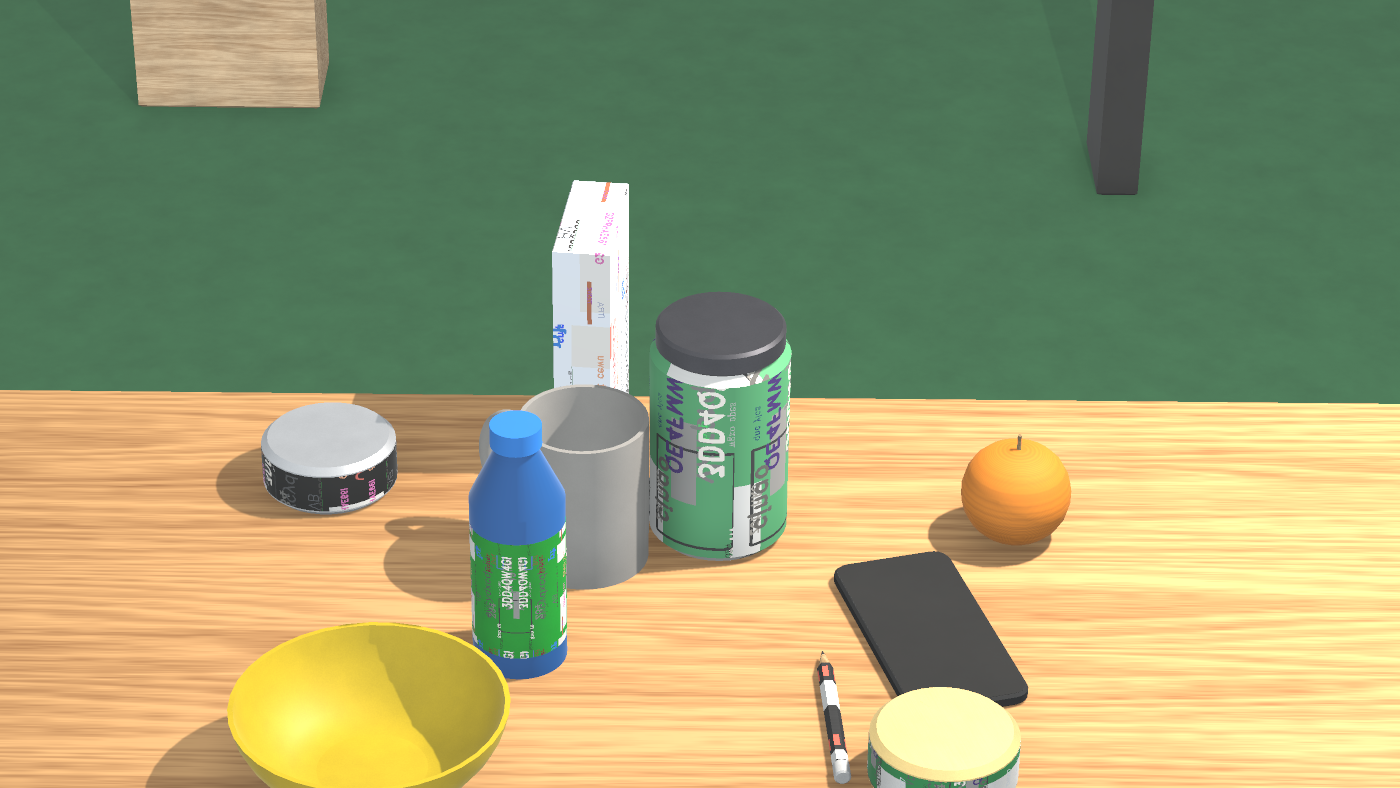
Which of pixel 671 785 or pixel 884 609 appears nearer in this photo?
pixel 671 785

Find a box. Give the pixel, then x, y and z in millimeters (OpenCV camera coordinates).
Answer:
[592,287], at (-67, -66, 2162)

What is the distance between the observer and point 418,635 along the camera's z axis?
2.006m

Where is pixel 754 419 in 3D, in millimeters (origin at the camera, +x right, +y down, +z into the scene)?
(33, 15, 2098)

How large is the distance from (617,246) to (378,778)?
1.327 feet

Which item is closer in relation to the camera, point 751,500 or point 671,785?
point 671,785

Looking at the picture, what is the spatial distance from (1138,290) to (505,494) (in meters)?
2.428

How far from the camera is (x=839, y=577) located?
2.125m

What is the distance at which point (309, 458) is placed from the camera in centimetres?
218.2

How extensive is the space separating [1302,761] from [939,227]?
2498 mm

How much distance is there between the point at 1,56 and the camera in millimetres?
4837

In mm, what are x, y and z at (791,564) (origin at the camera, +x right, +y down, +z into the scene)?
(56, 105, 2150)

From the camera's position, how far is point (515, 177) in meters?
4.552

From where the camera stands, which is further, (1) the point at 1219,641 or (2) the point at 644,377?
(2) the point at 644,377

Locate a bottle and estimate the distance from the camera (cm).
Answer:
[518,552], 199.9 cm

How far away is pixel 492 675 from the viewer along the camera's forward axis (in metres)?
1.974

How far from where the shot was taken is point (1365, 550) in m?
2.170

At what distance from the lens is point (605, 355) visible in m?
2.187

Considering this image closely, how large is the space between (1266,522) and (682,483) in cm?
37.5
